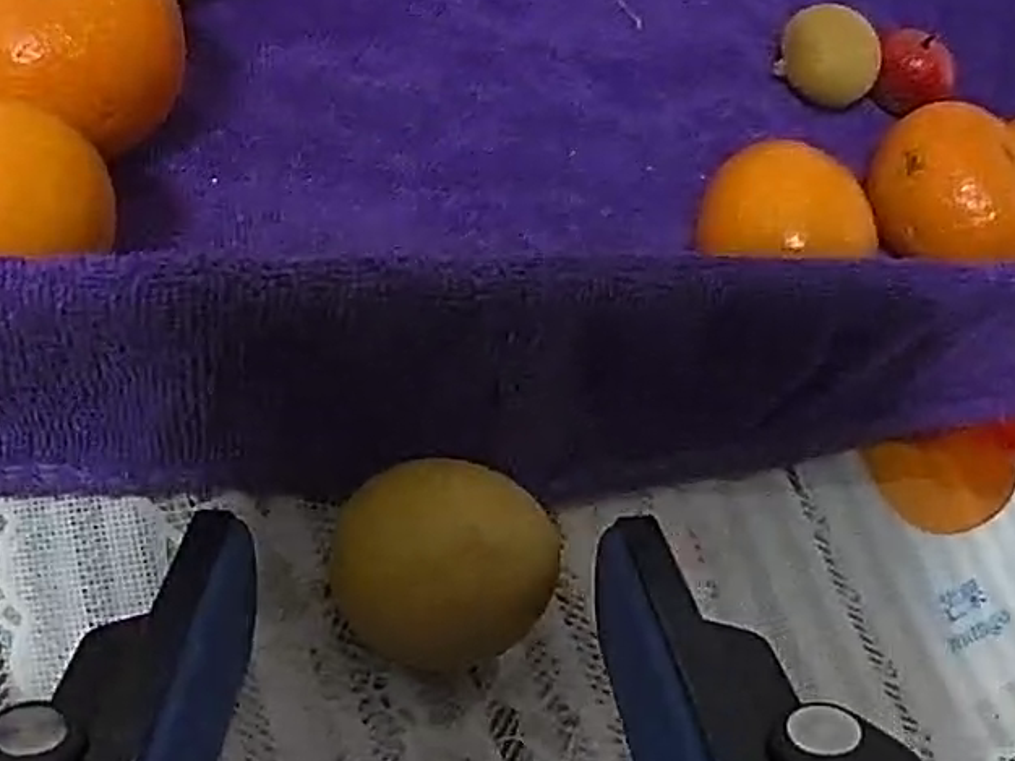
**Question:** If the arm drove the camera straight at either of the yellow-green round fruit at (445, 563) or the small red fruit at (923, 57) at the same speed, which would leave less time to stop before impact?
1: the yellow-green round fruit
2: the small red fruit
**Answer:** 1

**Question:** Imagine a barrier running down the right edge of the frame. Which would be nearer to it sideways, the yellow-green round fruit at (445, 563) or the small red fruit at (923, 57)?
1: the small red fruit
2: the yellow-green round fruit
**Answer:** 1

**Question:** If pixel size alone were used to judge real size, would that method overestimate or underestimate the small red fruit at (923, 57) relative to the yellow-green round fruit at (445, 563)?
1: overestimate
2: underestimate
**Answer:** 2

**Question:** If I poke the right side of the yellow-green round fruit at (445, 563), as seen in the image, does it move closer to the small red fruit at (923, 57)?
1: yes
2: no
**Answer:** 2

